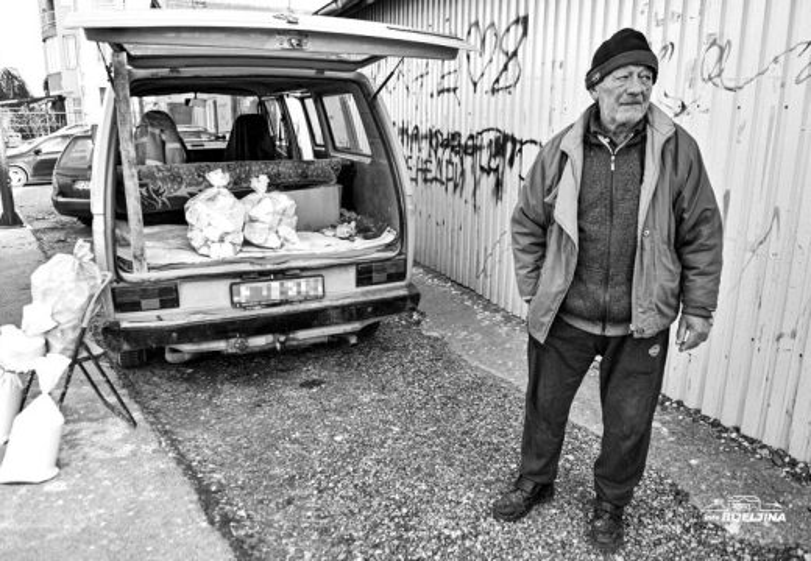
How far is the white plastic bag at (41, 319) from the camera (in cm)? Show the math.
Edge pixels: (21, 322), (56, 322)
True span: about 19.4 cm
Apparent span = 56 - 21 = 35 px
Focal length: about 630 px
Depth = focal length * true span / apparent span = 630 * 19.4 / 35 = 349.2 cm
